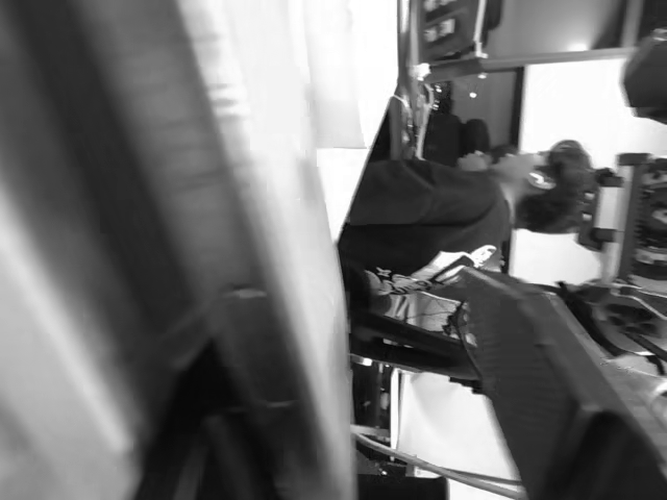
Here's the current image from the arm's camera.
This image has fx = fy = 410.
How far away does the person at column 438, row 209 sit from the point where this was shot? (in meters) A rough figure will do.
0.90 m.
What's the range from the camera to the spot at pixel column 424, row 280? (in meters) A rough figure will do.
0.95 m.
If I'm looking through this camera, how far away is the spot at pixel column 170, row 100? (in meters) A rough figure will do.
0.05 m.
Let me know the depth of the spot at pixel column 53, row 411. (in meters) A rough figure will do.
0.06 m.
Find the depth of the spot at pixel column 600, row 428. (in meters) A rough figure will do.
0.06 m.
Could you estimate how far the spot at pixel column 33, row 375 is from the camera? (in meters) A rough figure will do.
0.06 m.
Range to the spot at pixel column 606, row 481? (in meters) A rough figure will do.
0.07 m.
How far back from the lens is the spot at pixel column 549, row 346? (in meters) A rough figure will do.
0.07 m.
